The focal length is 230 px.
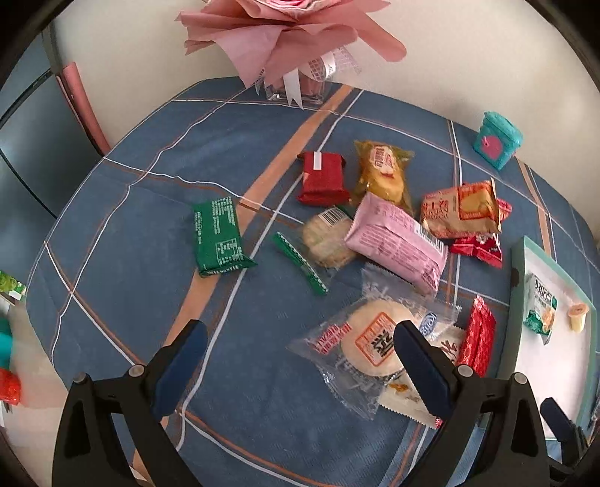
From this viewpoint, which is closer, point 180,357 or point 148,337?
point 180,357

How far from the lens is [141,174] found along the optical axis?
0.895 feet

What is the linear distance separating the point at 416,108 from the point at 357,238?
1.275ft

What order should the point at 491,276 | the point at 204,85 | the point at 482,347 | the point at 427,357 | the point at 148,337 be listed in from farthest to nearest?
the point at 204,85 > the point at 491,276 > the point at 148,337 > the point at 482,347 > the point at 427,357

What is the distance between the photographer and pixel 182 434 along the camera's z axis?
13.1 centimetres

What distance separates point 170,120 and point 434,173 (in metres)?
0.472

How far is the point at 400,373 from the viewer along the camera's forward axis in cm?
14.2

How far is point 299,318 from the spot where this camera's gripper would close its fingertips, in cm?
5.2

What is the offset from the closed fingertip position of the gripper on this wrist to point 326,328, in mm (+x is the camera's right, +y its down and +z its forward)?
(19, 15, 23)

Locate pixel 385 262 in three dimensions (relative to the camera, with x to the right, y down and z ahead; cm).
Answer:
(6.8, 0.4, 17.3)

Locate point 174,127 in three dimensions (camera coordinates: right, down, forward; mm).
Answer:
(-228, -236, 328)

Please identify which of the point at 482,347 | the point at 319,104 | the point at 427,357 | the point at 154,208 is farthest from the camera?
the point at 319,104

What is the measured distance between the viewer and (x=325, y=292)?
0.607 feet

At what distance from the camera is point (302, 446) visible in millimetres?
132

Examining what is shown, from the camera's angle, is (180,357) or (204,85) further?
(204,85)

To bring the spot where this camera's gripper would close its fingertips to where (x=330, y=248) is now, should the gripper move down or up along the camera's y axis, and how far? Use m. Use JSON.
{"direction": "up", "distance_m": 0.042}

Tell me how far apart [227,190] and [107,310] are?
0.632ft

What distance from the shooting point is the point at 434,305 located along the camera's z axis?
5.53 inches

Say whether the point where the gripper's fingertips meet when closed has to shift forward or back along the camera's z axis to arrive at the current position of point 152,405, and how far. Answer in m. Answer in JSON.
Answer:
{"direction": "back", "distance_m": 0.081}

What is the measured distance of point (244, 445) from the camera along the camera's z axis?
13.1 centimetres

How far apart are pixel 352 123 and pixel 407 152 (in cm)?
11.3

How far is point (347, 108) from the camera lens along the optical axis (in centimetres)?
32.8

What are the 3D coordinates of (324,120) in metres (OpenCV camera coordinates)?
(0.038, -0.208, 0.305)

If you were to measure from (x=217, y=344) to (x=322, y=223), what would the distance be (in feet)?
0.443

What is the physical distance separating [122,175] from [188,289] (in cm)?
26.3

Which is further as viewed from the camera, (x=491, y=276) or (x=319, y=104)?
(x=319, y=104)

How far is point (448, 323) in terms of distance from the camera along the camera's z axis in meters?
0.136
